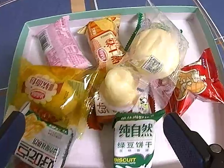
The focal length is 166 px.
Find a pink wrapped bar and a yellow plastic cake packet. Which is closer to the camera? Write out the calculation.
Pink wrapped bar: at (62, 43), depth ≈ 21.2 cm
Yellow plastic cake packet: at (47, 89), depth ≈ 17.1 cm
Compare the depths: 17.1 < 21.2
Answer: yellow plastic cake packet
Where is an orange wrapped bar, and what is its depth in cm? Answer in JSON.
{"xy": [106, 42], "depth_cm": 19.6}
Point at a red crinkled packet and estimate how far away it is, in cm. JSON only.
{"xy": [202, 81], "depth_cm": 14.9}
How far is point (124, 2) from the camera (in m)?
0.281
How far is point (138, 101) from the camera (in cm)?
17.4
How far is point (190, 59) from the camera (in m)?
0.212
